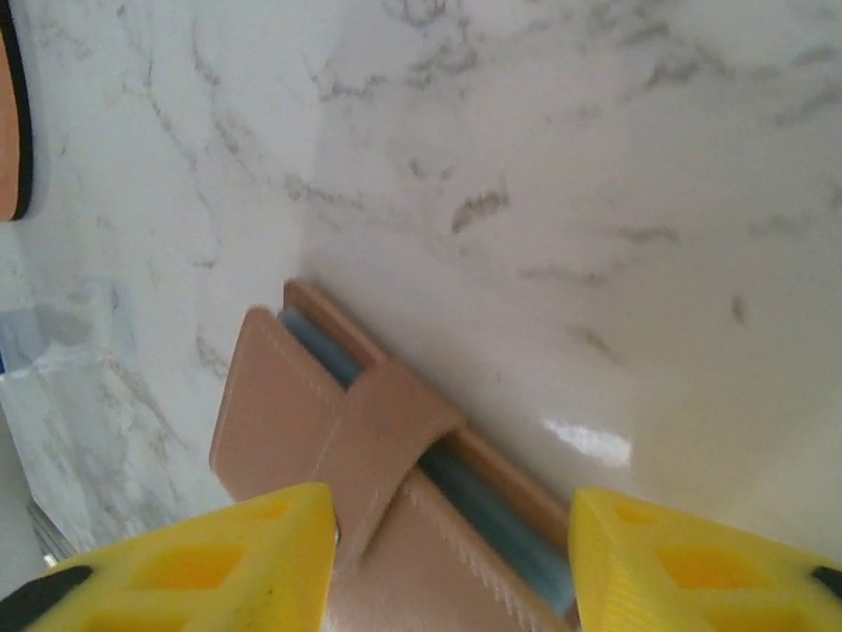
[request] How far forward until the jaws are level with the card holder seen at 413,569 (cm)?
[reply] 0.8
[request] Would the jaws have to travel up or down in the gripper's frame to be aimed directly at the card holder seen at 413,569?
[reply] down
